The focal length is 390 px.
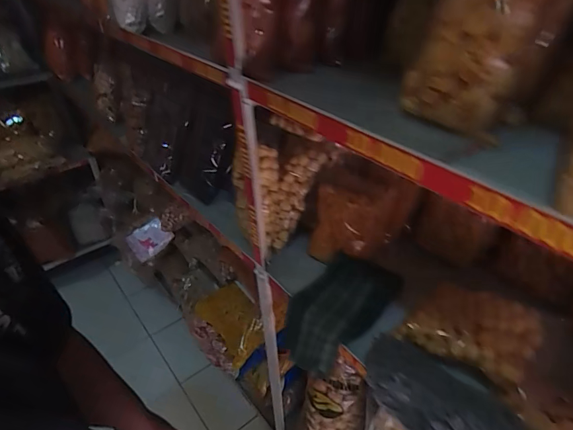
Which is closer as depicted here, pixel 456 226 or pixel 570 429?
pixel 570 429

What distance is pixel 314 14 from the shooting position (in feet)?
1.861

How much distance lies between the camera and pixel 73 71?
1591mm

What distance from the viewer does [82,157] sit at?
1.683 m

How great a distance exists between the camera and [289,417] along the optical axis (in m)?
1.122

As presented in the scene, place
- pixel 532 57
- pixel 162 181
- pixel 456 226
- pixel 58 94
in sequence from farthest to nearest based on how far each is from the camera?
pixel 58 94
pixel 162 181
pixel 456 226
pixel 532 57

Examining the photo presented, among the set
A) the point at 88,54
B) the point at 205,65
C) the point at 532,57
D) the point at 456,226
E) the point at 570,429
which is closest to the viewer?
the point at 532,57

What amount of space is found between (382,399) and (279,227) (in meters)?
0.371

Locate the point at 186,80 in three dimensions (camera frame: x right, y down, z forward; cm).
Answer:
(-25.2, -34.0, 101.1)

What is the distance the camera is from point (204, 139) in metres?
0.928

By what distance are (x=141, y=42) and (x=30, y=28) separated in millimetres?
1181

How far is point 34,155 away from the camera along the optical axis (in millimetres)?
1620

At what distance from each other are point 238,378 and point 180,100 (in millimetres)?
847

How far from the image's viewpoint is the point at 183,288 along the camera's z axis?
47.69 inches

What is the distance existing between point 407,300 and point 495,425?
0.245 m

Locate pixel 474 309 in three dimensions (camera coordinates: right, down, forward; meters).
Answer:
(0.277, 0.140, 0.554)

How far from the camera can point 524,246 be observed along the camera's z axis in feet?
2.091

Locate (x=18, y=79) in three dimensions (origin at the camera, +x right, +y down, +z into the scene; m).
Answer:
(-1.070, -0.543, 1.659)

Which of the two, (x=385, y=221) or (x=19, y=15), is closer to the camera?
(x=385, y=221)

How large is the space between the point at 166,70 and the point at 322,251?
67.0 centimetres

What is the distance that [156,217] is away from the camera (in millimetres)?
1343

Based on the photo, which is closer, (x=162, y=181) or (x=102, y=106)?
(x=162, y=181)

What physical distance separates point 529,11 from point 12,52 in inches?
75.87
